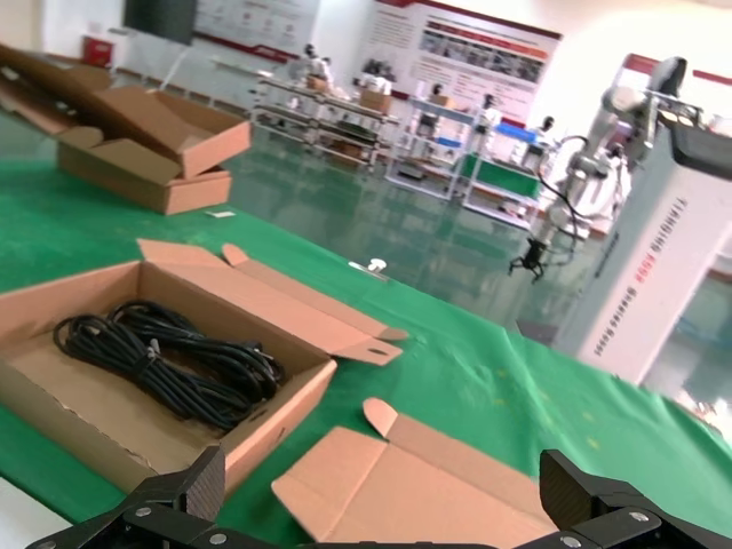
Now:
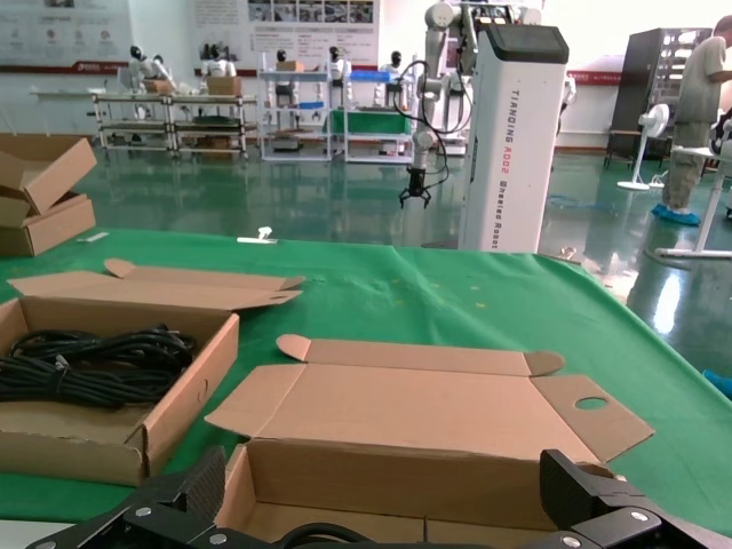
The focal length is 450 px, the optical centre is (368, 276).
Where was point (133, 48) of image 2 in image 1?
[308, 46]
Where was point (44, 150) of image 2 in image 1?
[209, 120]
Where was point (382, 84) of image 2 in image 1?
[525, 143]
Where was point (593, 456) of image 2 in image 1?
out of view
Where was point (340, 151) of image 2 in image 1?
[460, 194]
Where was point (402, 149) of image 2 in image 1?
[522, 211]
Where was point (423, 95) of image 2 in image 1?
[573, 172]
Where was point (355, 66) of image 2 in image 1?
[504, 119]
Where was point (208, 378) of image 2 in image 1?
[286, 425]
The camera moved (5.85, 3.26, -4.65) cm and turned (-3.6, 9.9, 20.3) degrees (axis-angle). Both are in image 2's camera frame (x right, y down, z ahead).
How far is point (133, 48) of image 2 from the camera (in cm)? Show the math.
Same point in image 1: (308, 46)
Lens distortion: small
Corrected for the turn = (308, 46) rotated by (3.6, -9.9, -20.3) degrees = (134, 49)
Shift in x = 134 - 133 = 1 px, too small to triangulate
Depth ≈ 490.3 cm
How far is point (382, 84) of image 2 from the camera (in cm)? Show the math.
Same point in image 1: (525, 143)
Lens distortion: small
Corrected for the turn = (525, 143) rotated by (3.6, -9.9, -20.3) degrees = (387, 85)
Shift in x = 387 - 382 = 5 px, too small to triangulate
Depth ≈ 458.4 cm
